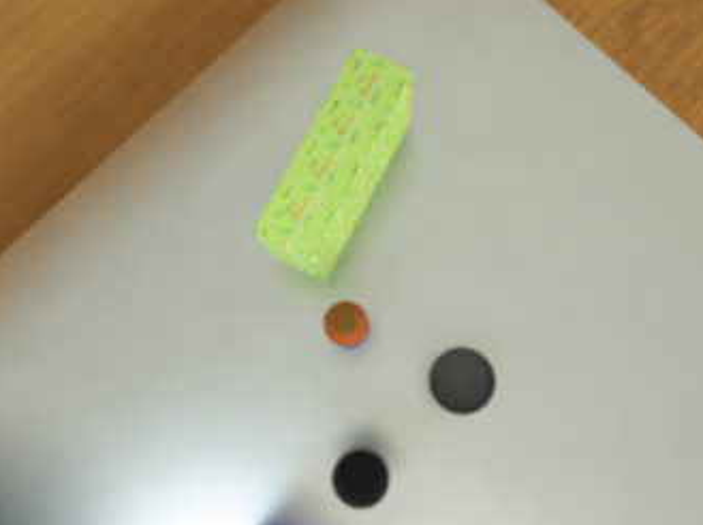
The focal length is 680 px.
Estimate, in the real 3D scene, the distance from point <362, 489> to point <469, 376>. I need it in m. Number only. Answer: 0.195
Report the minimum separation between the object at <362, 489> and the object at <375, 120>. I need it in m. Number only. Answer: 0.209
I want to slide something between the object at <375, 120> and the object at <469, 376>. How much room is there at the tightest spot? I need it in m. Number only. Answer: 0.175
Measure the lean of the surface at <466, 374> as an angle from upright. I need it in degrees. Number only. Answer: 90
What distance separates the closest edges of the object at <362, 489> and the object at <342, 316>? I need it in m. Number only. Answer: 0.118
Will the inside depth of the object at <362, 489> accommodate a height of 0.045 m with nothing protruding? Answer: yes
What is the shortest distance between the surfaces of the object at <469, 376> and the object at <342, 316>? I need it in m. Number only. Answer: 0.089
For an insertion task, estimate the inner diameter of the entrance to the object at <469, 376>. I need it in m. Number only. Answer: 0.081
